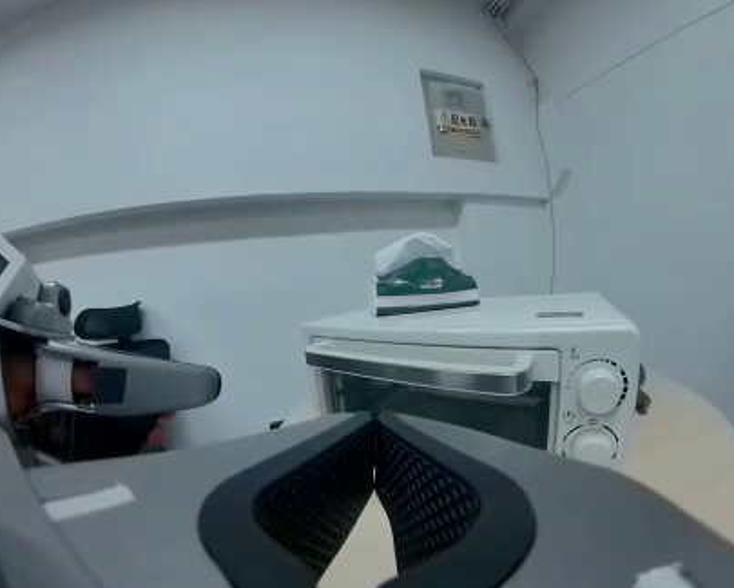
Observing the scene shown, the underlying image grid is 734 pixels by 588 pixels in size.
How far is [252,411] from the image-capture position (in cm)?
120.6

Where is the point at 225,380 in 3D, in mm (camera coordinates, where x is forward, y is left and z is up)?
(1174, 654, -401)

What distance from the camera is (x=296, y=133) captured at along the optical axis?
3.571ft

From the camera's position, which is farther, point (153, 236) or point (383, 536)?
point (153, 236)

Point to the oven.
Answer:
(481, 362)

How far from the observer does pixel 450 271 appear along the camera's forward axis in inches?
15.81

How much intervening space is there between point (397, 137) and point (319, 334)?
3.871 feet

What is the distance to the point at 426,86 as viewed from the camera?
1275 mm

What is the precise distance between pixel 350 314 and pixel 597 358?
0.36m

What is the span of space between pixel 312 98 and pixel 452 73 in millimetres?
867

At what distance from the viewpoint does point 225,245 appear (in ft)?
3.81

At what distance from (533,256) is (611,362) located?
1533 millimetres

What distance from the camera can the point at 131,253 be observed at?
1.04 metres

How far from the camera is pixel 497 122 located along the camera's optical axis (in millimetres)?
1367

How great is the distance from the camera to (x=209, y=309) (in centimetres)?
115.0

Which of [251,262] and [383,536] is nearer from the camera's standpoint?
[383,536]

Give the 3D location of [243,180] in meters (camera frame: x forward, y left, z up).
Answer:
(1.044, 0.519, 0.468)

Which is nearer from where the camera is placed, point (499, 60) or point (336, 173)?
point (336, 173)
